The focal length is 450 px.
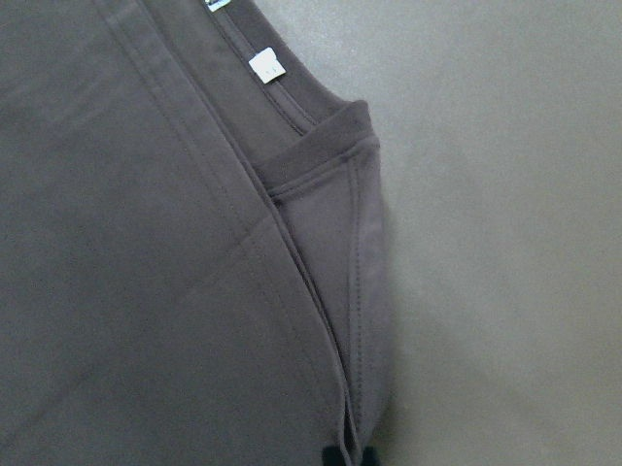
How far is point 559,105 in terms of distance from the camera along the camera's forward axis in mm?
208

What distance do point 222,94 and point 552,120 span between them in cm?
16.2

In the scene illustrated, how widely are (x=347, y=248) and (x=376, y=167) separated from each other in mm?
41

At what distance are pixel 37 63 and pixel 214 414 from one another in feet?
0.72

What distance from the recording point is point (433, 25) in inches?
8.82

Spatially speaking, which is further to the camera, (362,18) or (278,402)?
(362,18)

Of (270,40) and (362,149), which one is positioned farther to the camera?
(270,40)

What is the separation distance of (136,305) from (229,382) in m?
0.06

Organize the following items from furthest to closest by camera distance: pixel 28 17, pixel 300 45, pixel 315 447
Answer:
pixel 28 17
pixel 300 45
pixel 315 447

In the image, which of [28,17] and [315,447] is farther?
[28,17]

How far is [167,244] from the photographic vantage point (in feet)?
0.75

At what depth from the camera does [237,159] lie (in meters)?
0.23

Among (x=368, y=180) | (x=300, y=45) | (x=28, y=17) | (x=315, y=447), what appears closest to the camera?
(x=315, y=447)

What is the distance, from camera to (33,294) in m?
0.23

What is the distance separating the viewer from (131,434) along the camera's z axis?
0.685 feet

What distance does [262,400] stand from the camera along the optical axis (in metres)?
0.20

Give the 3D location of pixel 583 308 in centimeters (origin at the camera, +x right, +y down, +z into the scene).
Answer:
(11.5, 3.2, 18.9)

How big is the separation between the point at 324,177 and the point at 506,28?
0.12 metres

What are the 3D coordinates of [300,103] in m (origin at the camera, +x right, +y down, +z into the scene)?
(-0.006, -0.064, 0.225)

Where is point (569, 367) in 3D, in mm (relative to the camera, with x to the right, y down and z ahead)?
(106, 56, 185)

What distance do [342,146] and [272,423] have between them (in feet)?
0.43

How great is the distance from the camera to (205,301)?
0.714 ft

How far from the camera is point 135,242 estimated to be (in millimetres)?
233
